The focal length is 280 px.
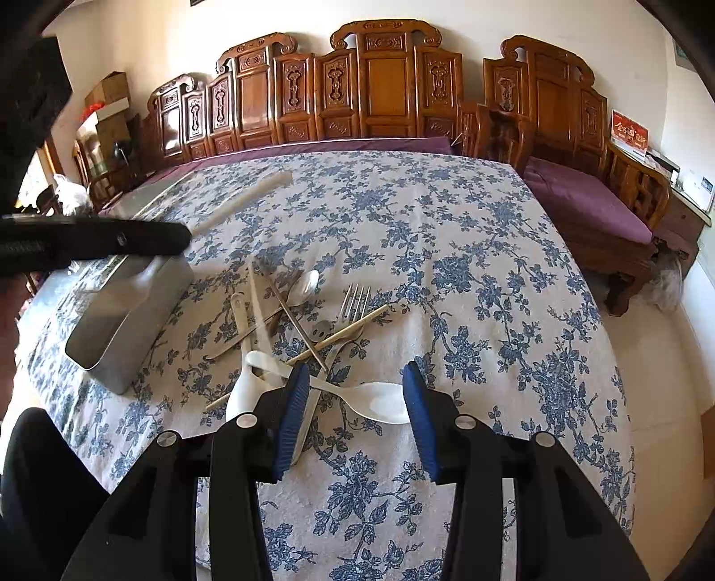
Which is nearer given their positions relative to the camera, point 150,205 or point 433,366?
point 433,366

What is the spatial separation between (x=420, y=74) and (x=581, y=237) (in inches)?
38.41

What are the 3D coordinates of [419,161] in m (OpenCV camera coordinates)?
(0.148, -0.326, 0.568)

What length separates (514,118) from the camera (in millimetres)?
583

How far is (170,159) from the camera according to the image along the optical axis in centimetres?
140.6

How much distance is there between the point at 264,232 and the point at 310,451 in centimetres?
32.2

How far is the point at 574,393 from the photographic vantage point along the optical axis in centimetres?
18.5

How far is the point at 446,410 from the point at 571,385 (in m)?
0.208

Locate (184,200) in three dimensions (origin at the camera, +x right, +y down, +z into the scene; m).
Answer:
(-0.433, -0.254, 0.563)

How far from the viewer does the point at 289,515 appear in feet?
0.491

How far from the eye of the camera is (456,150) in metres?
0.955

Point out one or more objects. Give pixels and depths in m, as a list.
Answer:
- metal fork (353, 304): 0.283 m
- metal spoon (306, 284): 0.308 m
- white plastic spoon (380, 397): 0.204 m

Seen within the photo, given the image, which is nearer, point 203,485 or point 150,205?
point 203,485

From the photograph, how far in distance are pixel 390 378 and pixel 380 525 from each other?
122mm

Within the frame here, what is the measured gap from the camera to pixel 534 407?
186 mm

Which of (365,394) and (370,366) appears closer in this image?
(365,394)

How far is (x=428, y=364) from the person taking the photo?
228mm

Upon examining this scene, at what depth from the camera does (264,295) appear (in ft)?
0.995
